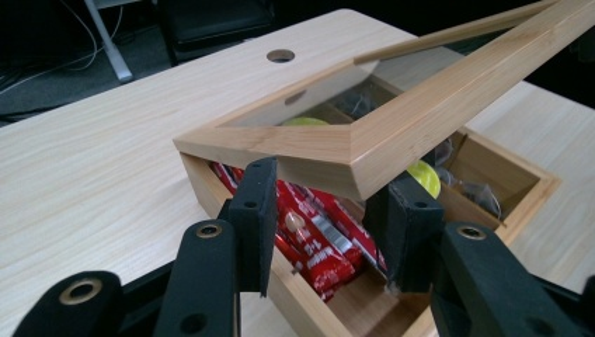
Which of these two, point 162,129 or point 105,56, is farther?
point 105,56

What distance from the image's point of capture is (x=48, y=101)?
1.489 meters

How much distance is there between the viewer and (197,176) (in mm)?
260

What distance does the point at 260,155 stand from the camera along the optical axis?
0.441 ft

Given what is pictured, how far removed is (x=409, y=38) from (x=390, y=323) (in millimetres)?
518

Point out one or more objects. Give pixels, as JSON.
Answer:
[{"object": "lid", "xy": [423, 106]}]

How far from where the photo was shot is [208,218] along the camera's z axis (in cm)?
31.0

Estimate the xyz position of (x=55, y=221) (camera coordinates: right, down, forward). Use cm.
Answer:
(-24.6, 5.3, 30.7)

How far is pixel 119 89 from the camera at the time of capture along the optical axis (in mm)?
464

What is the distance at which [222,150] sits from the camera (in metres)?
0.182

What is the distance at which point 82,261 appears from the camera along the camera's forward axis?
0.277m

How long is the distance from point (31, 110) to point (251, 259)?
1.882 m

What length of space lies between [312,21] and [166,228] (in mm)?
517

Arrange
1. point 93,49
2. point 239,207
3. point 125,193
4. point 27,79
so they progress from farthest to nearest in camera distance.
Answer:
point 93,49 → point 27,79 → point 125,193 → point 239,207

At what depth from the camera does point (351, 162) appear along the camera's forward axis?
81 millimetres

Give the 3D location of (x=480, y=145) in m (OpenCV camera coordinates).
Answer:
(0.167, -0.021, 0.276)

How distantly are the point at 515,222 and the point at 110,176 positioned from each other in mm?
395

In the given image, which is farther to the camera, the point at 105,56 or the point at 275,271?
the point at 105,56
